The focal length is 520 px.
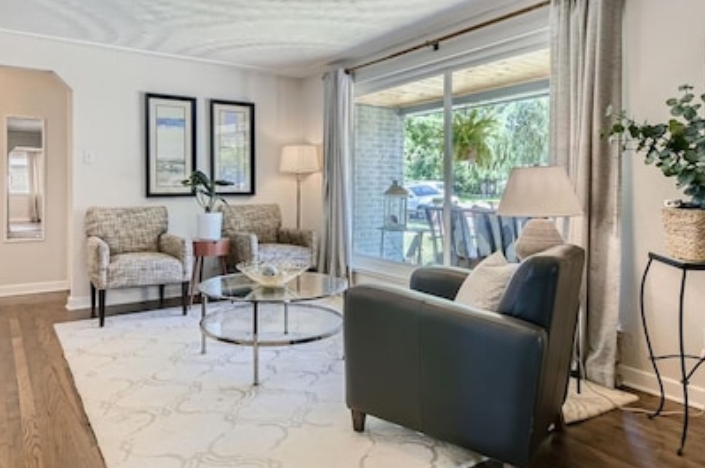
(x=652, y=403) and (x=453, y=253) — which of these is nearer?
(x=652, y=403)

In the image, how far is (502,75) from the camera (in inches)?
150

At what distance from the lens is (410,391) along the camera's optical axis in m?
2.17

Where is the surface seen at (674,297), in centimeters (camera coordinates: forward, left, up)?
(286, -166, -32)

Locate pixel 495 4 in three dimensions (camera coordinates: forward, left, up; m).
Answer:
(3.50, -0.98, 1.59)

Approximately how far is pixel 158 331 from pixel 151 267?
60cm

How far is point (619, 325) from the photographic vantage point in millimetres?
3062

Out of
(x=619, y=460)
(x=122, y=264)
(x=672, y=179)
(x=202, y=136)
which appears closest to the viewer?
(x=619, y=460)

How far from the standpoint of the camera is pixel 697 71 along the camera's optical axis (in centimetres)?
266

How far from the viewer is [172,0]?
10.8 feet

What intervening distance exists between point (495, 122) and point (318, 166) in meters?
2.01

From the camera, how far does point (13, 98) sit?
488 cm

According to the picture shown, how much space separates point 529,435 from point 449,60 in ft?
9.83

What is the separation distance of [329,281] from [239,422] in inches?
51.1

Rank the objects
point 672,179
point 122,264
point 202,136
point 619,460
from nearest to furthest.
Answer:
point 619,460 < point 672,179 < point 122,264 < point 202,136

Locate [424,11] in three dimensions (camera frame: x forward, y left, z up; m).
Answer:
(3.67, -0.52, 1.63)

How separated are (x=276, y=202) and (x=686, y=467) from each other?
4262 mm

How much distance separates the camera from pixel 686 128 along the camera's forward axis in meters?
2.28

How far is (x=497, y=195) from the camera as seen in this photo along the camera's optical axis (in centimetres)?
393

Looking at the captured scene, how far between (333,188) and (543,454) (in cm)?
328

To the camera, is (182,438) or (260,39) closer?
(182,438)

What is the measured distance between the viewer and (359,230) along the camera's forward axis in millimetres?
5150

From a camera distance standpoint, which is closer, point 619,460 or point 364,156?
point 619,460
